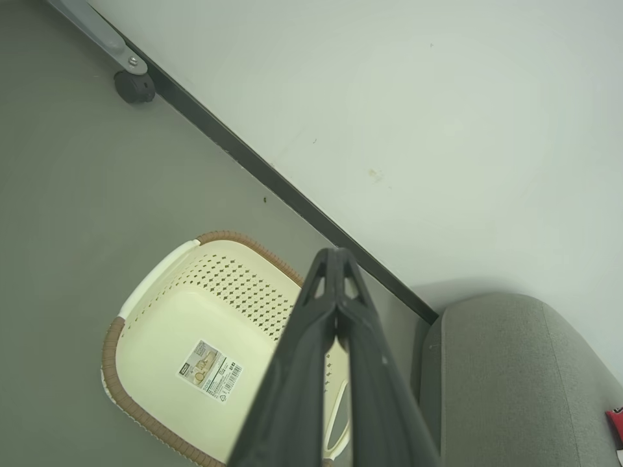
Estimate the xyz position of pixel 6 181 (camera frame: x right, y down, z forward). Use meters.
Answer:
(-0.389, -0.066, 0.409)

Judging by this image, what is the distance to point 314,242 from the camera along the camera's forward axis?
0.73 metres

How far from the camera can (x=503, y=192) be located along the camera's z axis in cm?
55.9

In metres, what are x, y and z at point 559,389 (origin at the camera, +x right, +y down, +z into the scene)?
(0.418, 0.263, 0.479)

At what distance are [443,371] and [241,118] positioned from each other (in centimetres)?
66.1

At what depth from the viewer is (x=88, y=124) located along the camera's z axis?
0.51 metres

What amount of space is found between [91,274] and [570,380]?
76.9cm

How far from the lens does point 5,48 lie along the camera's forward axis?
0.48m

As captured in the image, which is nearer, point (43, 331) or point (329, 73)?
point (43, 331)

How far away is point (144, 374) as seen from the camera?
41.4 cm

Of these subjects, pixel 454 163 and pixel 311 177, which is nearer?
pixel 454 163

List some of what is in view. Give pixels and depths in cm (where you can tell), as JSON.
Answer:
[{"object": "basket", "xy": [160, 285]}, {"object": "seat", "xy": [498, 370], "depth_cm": 55.4}]

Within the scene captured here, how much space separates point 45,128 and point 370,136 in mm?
503

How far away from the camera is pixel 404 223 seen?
26.37 inches

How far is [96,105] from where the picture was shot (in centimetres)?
53.6

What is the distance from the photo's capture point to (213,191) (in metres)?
0.61

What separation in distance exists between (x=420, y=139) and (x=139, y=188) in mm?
478
